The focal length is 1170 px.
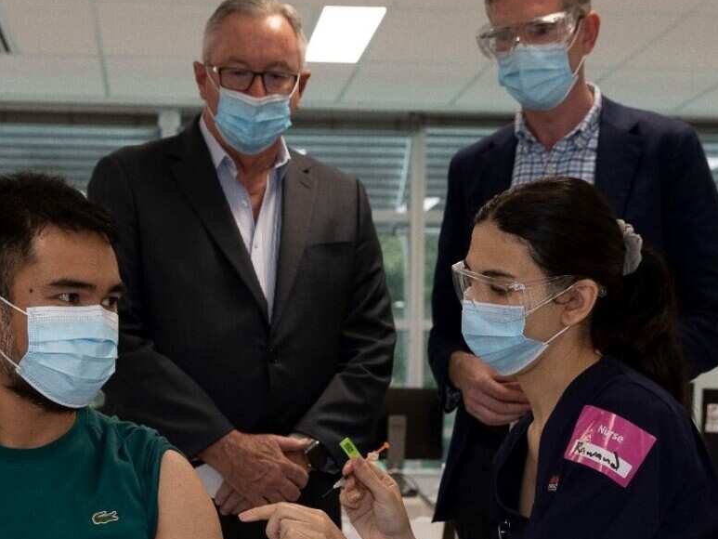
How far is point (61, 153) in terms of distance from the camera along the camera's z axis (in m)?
7.85

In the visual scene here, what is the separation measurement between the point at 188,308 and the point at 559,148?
76 cm

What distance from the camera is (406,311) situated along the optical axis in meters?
8.02

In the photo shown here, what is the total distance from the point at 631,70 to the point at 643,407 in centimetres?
545

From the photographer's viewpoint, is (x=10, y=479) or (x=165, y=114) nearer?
(x=10, y=479)

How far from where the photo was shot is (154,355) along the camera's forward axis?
6.78 ft

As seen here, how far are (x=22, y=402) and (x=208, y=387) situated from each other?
0.62 m

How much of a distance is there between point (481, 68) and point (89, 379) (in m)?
5.36

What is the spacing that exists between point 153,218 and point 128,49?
4.30 metres

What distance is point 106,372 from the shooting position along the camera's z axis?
5.30ft

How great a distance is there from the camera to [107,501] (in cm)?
149

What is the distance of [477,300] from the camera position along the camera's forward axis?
1.68m

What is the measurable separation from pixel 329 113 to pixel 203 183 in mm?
5661

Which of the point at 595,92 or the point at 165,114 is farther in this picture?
the point at 165,114

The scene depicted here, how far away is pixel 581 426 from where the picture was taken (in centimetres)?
148

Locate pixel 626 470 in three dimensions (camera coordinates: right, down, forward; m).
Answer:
(0.32, 0.24, 1.42)

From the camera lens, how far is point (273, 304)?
2215 mm

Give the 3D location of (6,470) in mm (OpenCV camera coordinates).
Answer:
(-449, 256, 1464)

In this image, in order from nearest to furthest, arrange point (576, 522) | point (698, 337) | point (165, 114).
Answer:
point (576, 522) → point (698, 337) → point (165, 114)

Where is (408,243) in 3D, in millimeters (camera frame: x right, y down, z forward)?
(339, -176, 8073)

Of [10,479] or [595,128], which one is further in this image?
[595,128]

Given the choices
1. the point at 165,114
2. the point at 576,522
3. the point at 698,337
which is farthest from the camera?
the point at 165,114

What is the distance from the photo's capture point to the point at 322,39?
6089 mm
